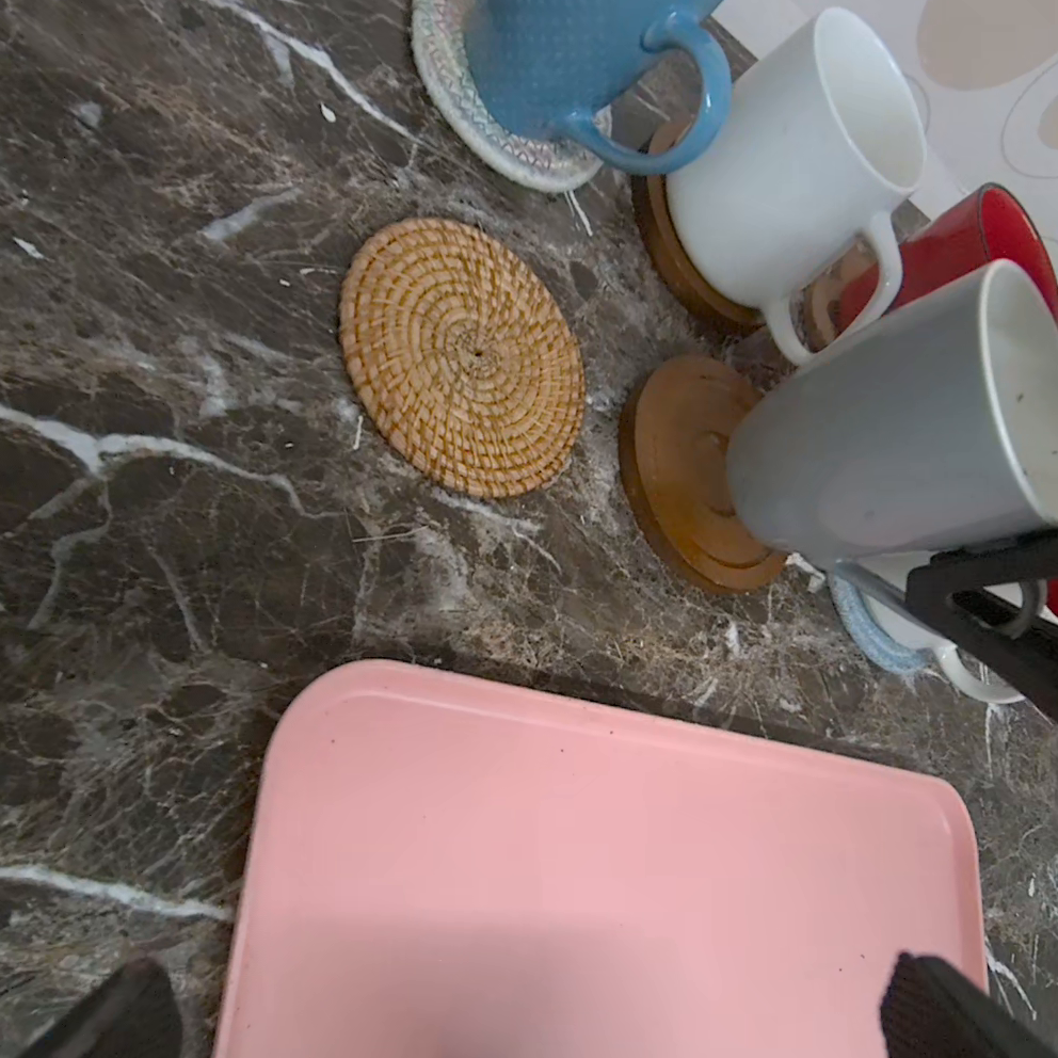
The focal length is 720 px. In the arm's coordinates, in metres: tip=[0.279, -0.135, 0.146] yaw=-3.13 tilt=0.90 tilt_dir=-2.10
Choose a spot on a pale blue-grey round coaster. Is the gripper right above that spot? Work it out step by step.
Pale blue-grey round coaster: pixel (874, 637)
Going straight down, the gripper lands at: (259, 908)
Offset right in the image ≈ 0.313 m
Offset up in the image ≈ 0.109 m
Image right, in the arm's axes = (cos(yaw), sin(yaw)) = (cos(-3.13), sin(-3.13)) = (-1.000, -0.012)
Image up, in the arm's axes = (-sin(yaw), cos(yaw)) = (0.012, -1.000)
Move = offset right * image right + offset up * image up = 0.313 * (-1.000, -0.012) + 0.109 * (0.012, -1.000) = (-0.312, -0.113) m
Target = tip + move = (0.279, -0.135) + (-0.312, -0.113) = (-0.033, -0.248) m
Distance to move = sqrt((-0.312)^2 + (-0.113)^2) = 0.332 m
Lined up (within 0.02 m)? 0.332 >= 0.02, so no
